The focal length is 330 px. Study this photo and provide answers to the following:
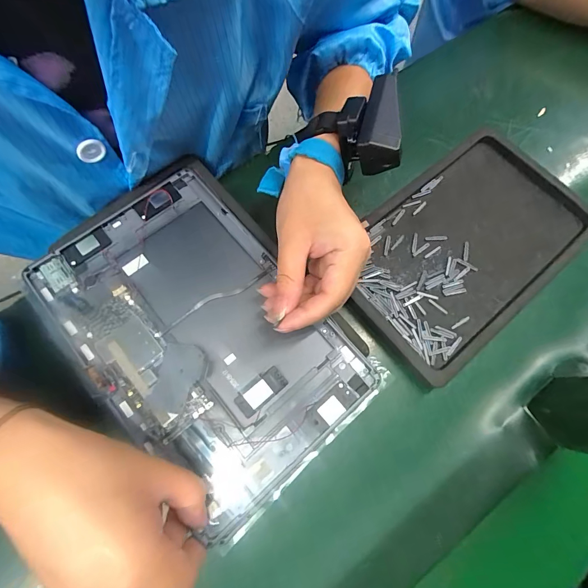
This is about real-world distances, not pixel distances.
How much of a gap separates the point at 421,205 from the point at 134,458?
12.55 inches

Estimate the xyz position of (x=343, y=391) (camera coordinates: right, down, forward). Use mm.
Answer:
(37, 74, 247)

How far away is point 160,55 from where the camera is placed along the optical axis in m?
0.19

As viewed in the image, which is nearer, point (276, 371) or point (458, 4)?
point (276, 371)

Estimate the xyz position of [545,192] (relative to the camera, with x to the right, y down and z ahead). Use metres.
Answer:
(0.256, -0.103, 0.333)

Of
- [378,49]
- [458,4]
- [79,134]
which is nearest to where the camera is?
[79,134]

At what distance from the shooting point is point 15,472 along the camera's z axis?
6.21 inches

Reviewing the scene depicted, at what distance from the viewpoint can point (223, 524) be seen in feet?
0.72

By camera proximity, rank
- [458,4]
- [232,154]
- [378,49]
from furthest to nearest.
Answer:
[458,4]
[232,154]
[378,49]

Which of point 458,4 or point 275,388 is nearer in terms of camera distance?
point 275,388

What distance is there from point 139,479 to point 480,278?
0.31 m

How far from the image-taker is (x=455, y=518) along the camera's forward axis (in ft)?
0.85

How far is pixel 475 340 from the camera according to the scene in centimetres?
28.9

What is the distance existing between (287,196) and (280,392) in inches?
5.75

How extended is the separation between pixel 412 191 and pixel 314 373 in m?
0.21

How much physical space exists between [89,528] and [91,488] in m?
0.02

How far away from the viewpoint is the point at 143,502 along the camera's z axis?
0.17 m

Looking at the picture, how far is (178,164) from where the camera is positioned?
0.985ft

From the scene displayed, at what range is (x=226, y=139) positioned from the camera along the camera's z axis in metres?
0.29

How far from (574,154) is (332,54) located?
11.94 inches

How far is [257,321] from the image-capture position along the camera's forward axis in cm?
26.8

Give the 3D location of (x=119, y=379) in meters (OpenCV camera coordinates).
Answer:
(-0.131, 0.064, 0.246)

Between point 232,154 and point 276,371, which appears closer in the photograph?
point 276,371
